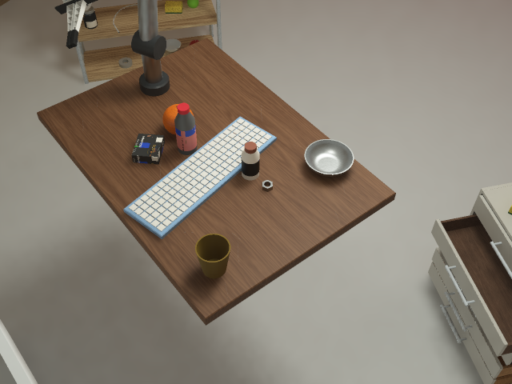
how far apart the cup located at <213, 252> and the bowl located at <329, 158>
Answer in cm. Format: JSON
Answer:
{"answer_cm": 43}
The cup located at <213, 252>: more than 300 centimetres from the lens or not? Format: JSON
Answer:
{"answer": false}
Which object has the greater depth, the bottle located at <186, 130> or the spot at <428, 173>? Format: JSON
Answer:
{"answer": "spot at <428, 173>"}
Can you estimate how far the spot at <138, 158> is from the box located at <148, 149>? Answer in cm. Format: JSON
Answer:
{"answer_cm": 4}
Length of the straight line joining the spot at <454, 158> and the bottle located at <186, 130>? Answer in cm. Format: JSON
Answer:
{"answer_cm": 173}
